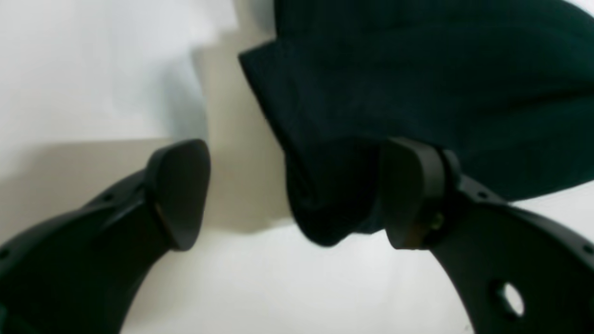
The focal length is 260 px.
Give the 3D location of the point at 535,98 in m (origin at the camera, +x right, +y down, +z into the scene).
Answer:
(0.125, -0.036, 0.133)

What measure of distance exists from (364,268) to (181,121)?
128mm

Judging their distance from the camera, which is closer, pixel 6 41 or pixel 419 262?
pixel 6 41

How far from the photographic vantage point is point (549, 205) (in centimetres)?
18.0

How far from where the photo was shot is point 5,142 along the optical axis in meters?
0.103

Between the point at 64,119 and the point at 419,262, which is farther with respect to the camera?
the point at 419,262

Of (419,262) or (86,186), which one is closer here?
(86,186)

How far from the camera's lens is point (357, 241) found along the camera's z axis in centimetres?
14.9

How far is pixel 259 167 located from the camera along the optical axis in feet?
0.427

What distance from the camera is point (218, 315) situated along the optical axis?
0.136m

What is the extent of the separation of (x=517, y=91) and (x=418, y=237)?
0.109 meters

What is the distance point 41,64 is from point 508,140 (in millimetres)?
215

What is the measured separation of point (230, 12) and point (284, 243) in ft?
0.376

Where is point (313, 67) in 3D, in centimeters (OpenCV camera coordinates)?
(0.7, -4.1, 10.8)

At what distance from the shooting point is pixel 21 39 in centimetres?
9.9

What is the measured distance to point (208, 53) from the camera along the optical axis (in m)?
0.117

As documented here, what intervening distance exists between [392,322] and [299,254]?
3.30 inches

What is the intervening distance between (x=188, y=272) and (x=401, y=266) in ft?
0.405

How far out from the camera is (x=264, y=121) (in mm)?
127

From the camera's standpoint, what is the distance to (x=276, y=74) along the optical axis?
105mm

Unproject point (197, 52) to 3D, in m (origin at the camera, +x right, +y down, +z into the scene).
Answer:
(-0.044, -0.051, 0.116)
